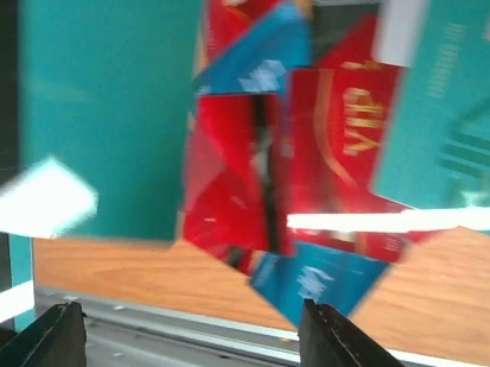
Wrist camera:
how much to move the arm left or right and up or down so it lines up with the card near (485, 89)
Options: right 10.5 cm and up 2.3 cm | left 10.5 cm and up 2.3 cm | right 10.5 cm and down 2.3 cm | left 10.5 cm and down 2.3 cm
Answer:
right 10.5 cm and up 2.3 cm
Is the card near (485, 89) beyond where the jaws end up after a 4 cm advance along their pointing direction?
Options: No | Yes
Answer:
Yes
